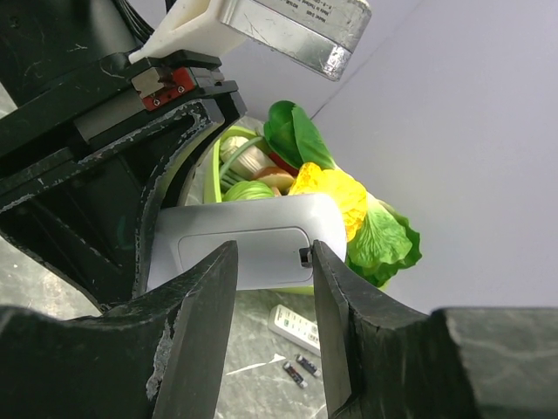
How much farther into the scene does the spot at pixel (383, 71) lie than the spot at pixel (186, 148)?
639 millimetres, approximately.
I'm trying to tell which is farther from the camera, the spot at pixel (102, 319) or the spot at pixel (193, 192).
I'd go with the spot at pixel (193, 192).
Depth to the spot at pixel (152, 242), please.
It's roughly 157 millimetres from the lens.
